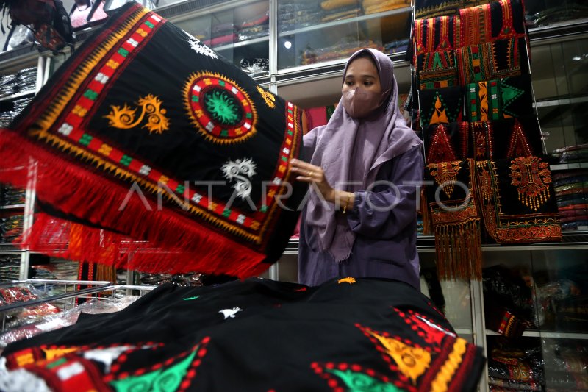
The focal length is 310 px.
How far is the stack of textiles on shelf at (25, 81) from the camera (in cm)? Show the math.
Edge pixels: (26, 68), (26, 90)
Actual span: about 20.3 cm
Apparent span = 90 - 68 = 22 px
Distance = focal length * actual span / apparent span = 310 * 20.3 / 22 = 286.0 cm
